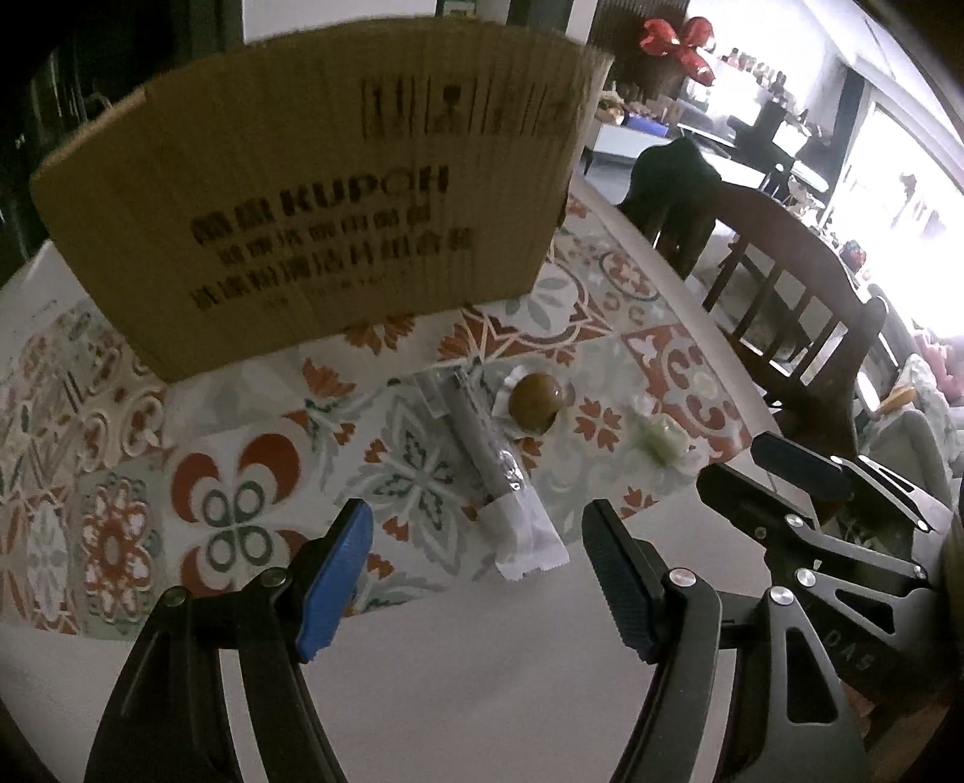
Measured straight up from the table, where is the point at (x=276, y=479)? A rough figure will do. Relative to the table, the height of the point at (x=276, y=479) is 0 millimetres.
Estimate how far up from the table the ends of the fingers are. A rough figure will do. To bring its tips level with the table, the hand must descend 26 millimetres.
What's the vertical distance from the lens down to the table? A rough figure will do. The lens's height over the table is 157 millimetres.
